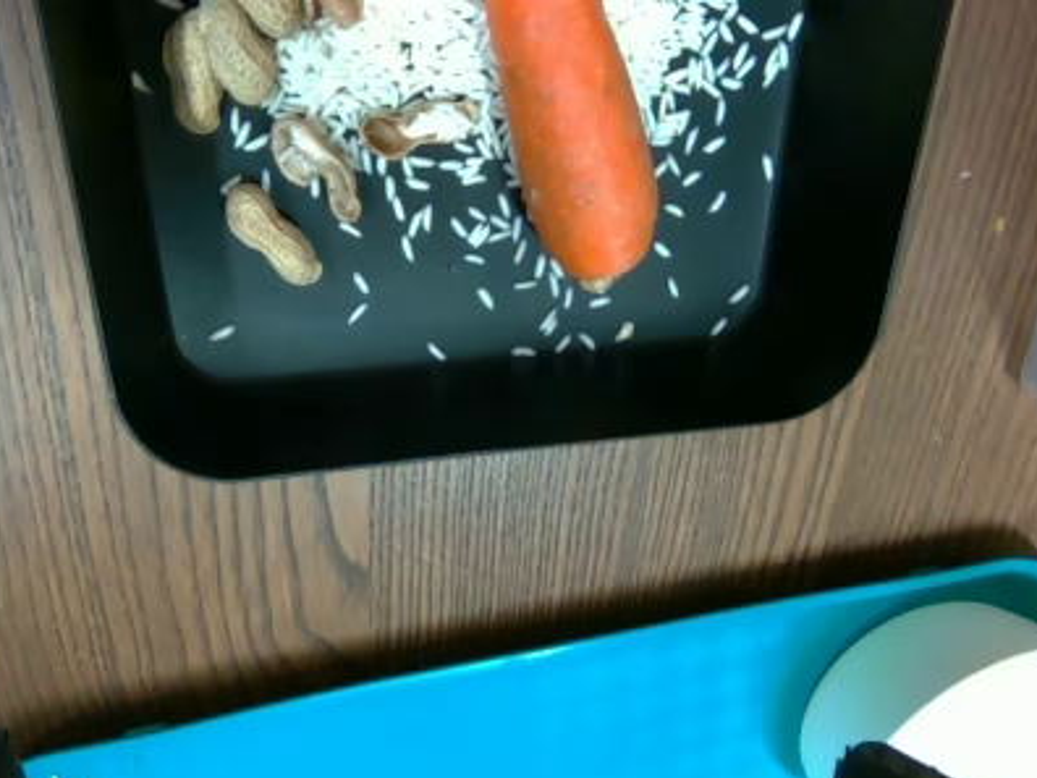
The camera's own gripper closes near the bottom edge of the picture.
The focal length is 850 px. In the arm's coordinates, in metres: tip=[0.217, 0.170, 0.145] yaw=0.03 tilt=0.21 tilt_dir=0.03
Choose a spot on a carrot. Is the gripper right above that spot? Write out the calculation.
Carrot: pixel (574, 116)
Where the gripper would land: (309, 356)
Offset right in the picture ~ 0.059 m
Offset up in the picture ~ 0.061 m
Picture right, in the arm's axes = (cos(yaw), sin(yaw)) = (cos(0.03), sin(0.03)) = (1.000, 0.030)
Picture up, in the arm's axes = (-sin(yaw), cos(yaw)) = (-0.030, 1.000)
Move = offset right * picture right + offset up * picture up = 0.059 * (1.000, 0.030) + 0.061 * (-0.030, 1.000) = (0.057, 0.063) m
Target = tip + move = (0.217, 0.170) + (0.057, 0.063) = (0.274, 0.233) m
Distance to move = sqrt(0.057**2 + 0.063**2) = 0.085 m
Lined up (within 0.02 m)? 0.085 >= 0.02, so no
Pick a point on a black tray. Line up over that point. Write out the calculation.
Black tray: pixel (318, 394)
Where the gripper would land: (309, 356)
Offset right in the picture ~ 0.002 m
Offset up in the picture ~ -0.009 m
Picture right, in the arm's axes = (cos(yaw), sin(yaw)) = (cos(0.03), sin(0.03)) = (1.000, 0.030)
Picture up, in the arm's axes = (-sin(yaw), cos(yaw)) = (-0.030, 1.000)
Move = offset right * picture right + offset up * picture up = 0.002 * (1.000, 0.030) + (-0.009) * (-0.030, 1.000) = (0.002, -0.009) m
Target = tip + move = (0.217, 0.170) + (0.002, -0.009) = (0.219, 0.161) m
Distance to move = sqrt(0.002**2 + (-0.009)**2) = 0.009 m
Lined up before moving (within 0.02 m)? 0.009 < 0.02, so yes
